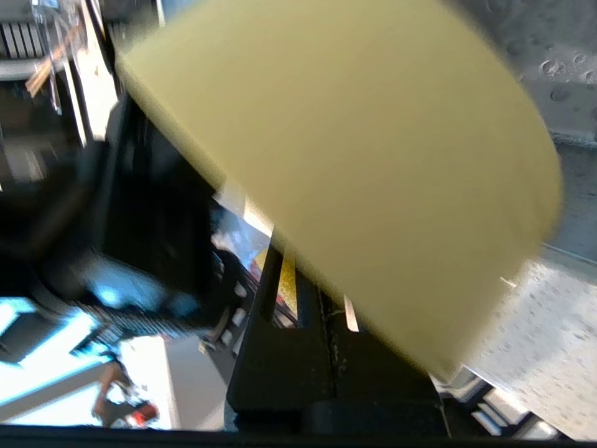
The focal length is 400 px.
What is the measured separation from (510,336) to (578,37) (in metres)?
0.281

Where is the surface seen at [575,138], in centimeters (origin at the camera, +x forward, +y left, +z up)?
(37.8, -25.3, 7.8)

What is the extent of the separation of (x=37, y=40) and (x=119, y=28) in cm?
50.0

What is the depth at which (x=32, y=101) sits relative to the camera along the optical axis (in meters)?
1.073

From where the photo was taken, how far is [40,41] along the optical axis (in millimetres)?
1038

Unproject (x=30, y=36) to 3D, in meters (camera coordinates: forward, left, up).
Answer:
(1.026, 0.722, 0.505)

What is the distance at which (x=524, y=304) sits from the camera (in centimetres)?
23.7

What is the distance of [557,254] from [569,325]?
38 millimetres

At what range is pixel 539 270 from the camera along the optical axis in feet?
0.737

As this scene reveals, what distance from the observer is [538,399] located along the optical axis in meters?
0.245

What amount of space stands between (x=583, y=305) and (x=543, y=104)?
257mm

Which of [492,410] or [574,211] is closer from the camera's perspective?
[574,211]

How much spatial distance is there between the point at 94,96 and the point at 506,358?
1079 mm

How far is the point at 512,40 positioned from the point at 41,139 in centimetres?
120.7

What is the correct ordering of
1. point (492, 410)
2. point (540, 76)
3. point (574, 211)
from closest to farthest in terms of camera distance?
point (574, 211)
point (540, 76)
point (492, 410)

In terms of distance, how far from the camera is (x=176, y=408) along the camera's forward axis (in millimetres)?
1542

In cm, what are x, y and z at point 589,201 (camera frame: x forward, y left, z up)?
(28.9, -20.2, 1.6)

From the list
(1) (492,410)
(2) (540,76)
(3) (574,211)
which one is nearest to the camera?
(3) (574,211)

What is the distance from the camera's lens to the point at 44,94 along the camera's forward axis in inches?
42.35

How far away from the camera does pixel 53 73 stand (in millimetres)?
1051

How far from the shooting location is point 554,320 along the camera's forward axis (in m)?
0.225
